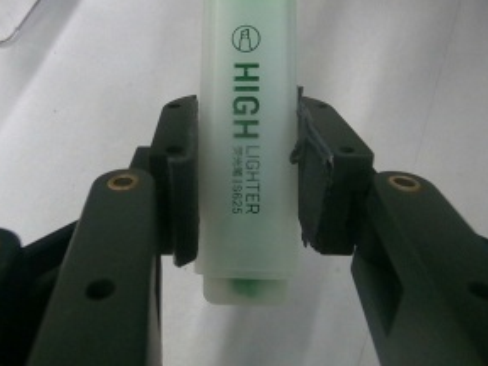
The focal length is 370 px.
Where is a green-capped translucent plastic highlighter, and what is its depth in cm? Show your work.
Position in the image: (246, 114)
Edges: (200, 130), (293, 132)
Apparent size = sqrt((293 - 200)**2 + (132 - 130)**2) = 93 px
Real size ~ 2.1 cm
Depth = focal length * real size / apparent size = 370 * 2.1 / 93 = 8.4 cm
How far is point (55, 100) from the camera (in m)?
0.181
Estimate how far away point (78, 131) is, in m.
0.173
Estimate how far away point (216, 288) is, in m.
0.082
